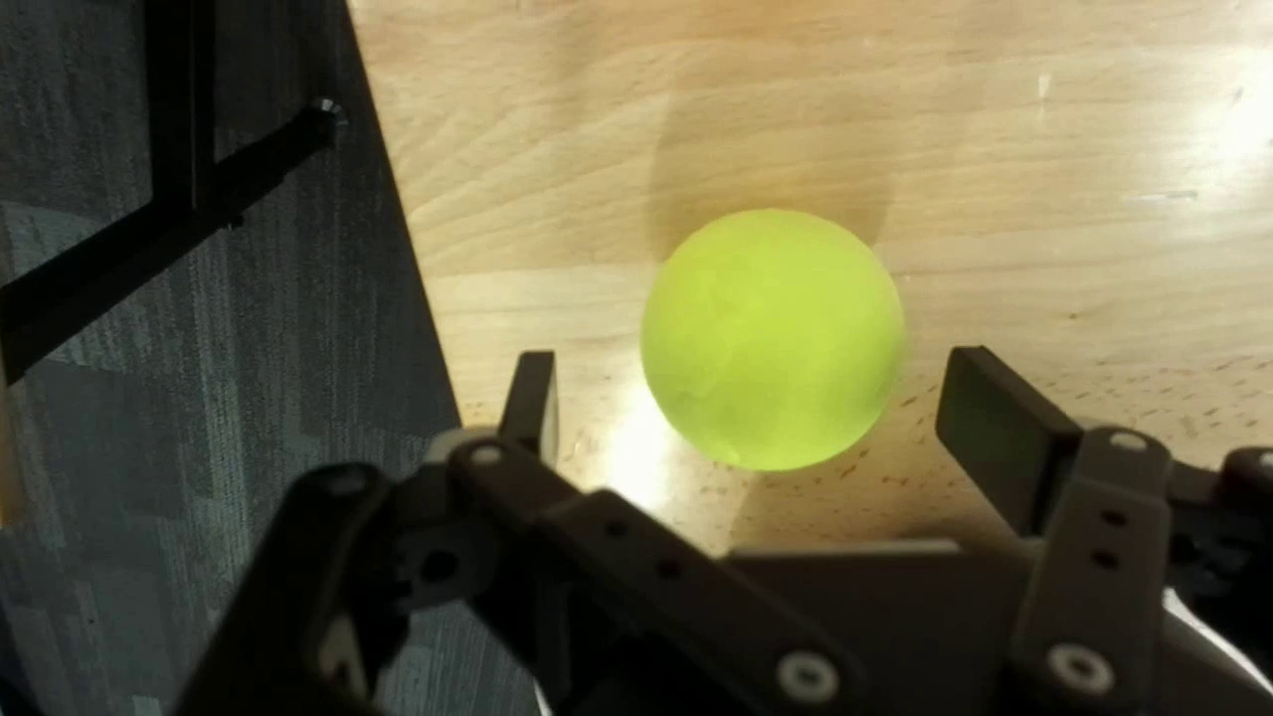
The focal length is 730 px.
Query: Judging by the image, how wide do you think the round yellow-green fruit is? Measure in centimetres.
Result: 5.6cm
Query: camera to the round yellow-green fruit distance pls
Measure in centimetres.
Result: 14.7cm
